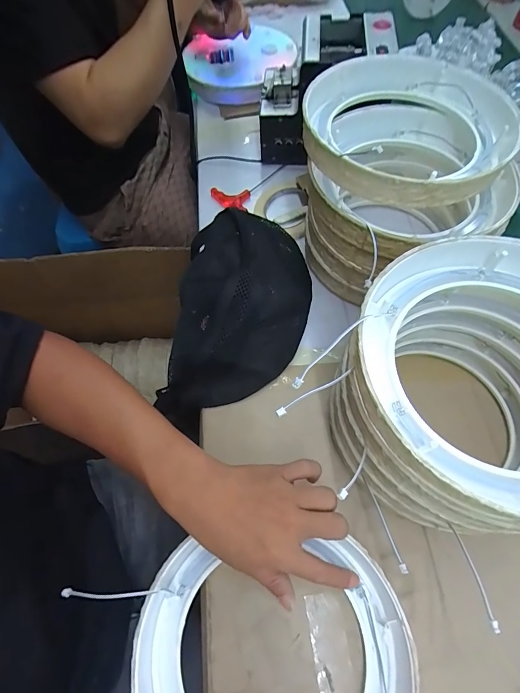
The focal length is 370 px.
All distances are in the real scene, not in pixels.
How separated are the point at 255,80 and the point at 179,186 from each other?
269 millimetres

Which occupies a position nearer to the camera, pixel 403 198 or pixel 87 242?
pixel 403 198

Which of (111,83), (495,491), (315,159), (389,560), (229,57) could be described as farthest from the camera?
(229,57)

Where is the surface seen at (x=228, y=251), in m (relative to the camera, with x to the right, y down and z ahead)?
(-0.041, -0.119, 0.469)

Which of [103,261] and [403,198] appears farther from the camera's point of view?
[103,261]

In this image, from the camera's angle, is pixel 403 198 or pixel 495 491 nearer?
pixel 495 491

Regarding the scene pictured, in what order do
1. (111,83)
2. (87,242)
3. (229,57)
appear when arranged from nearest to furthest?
(111,83), (229,57), (87,242)

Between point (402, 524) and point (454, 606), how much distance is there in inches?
2.97

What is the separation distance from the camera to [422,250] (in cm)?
30.9

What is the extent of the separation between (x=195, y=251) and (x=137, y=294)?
347 millimetres

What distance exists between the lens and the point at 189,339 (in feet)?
1.36

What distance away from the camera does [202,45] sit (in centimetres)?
71.2

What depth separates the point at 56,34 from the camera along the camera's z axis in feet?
1.60

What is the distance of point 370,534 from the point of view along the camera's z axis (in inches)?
13.71

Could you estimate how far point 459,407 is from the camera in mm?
434

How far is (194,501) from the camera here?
0.29 metres

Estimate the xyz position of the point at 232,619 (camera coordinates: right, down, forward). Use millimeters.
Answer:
(-24, 242, 321)

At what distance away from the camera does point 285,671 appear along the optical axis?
303 millimetres

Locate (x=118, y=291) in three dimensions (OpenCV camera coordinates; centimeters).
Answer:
(-30.7, -11.7, 79.1)

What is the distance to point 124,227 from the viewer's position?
805mm

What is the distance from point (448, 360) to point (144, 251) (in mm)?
544

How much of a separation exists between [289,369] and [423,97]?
357 millimetres

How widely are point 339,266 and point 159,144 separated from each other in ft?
1.90
